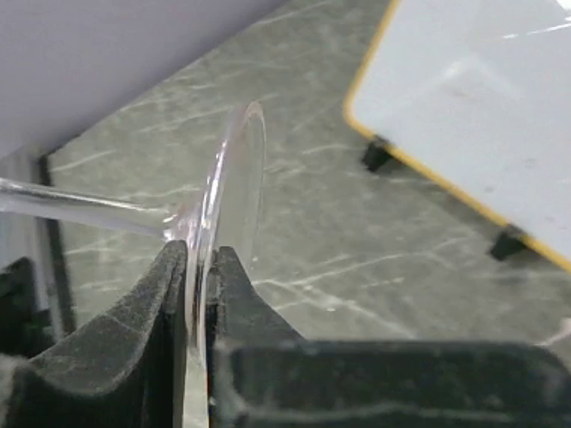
farther one between the point at (x=84, y=62) and the point at (x=493, y=269) - The point at (x=84, y=62)
the point at (x=42, y=319) range from camera - 63.6 cm
farther item, the point at (x=442, y=287) vs the point at (x=83, y=238) - The point at (x=83, y=238)
the point at (x=493, y=152) range from camera - 49.5 cm
point-to-point distance the point at (x=493, y=152)–the point at (x=42, y=319) - 48.8 cm
the point at (x=507, y=299) camera depth - 48.9 cm
